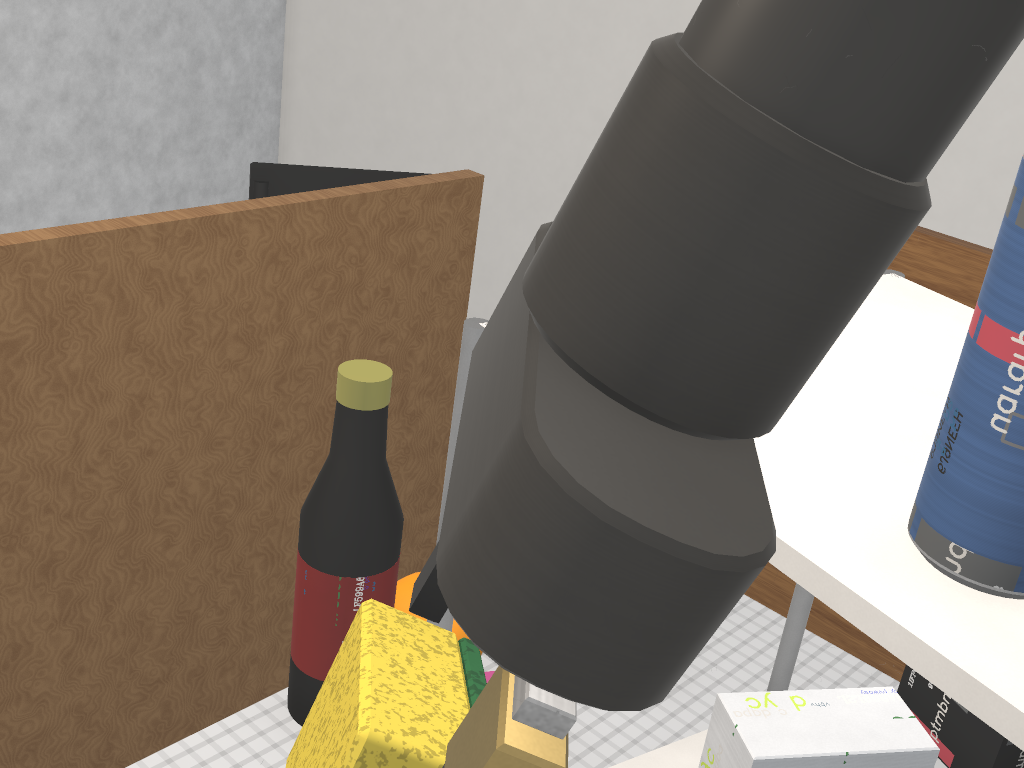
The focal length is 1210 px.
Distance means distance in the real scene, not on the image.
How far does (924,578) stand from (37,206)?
9.940ft

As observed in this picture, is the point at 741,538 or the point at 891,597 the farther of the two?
the point at 891,597

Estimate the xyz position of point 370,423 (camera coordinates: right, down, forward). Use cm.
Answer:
(-7.8, 2.2, 66.3)

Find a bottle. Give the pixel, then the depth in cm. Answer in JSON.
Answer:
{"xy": [345, 532], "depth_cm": 67.5}

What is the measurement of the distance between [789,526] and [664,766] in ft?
1.25

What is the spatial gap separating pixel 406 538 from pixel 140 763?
48.0 cm

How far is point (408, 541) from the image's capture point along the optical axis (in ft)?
3.79

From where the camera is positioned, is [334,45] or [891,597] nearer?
[891,597]

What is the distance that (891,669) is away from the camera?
1.18m

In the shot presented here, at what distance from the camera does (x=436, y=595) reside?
33.9 cm

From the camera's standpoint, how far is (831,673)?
2.811 ft

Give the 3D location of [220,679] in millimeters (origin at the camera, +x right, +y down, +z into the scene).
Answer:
(-250, 253, 1033)

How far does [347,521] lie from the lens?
26.54 inches

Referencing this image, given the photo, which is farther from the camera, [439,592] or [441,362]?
[441,362]

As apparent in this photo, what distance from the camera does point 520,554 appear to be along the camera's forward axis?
198mm

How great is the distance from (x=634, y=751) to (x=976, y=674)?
1.471 feet

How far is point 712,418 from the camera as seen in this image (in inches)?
8.65

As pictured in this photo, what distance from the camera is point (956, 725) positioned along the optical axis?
770 mm
